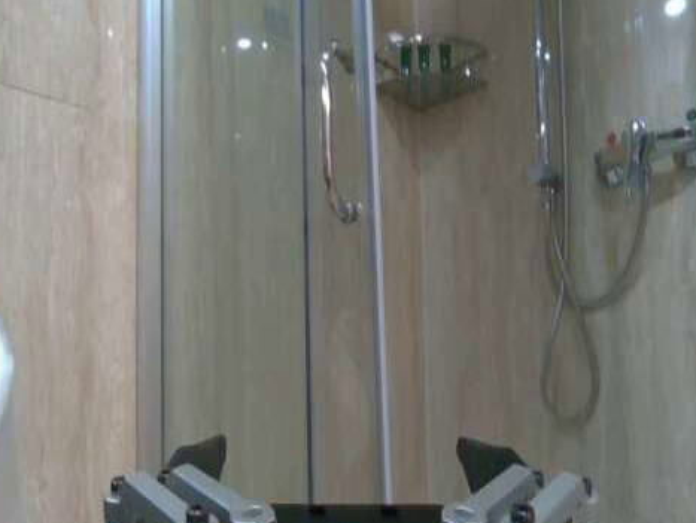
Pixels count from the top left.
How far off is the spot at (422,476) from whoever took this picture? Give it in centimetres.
138.6

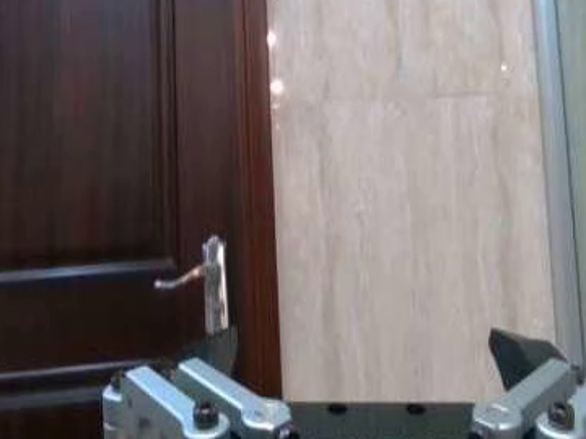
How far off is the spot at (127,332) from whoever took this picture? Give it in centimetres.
103.2

